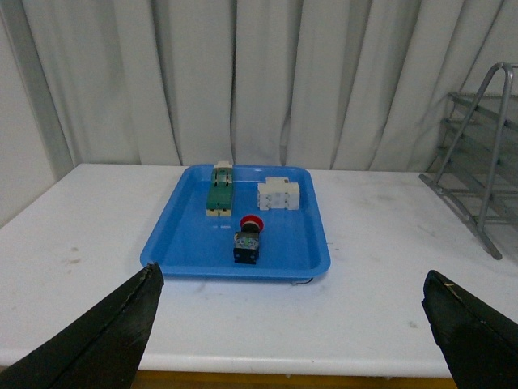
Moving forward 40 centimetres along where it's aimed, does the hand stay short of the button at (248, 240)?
No
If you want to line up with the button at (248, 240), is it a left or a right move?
left
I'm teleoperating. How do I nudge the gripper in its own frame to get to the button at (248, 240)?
Left by 2.4 centimetres, down by 22.0 centimetres, forward by 30.4 centimetres
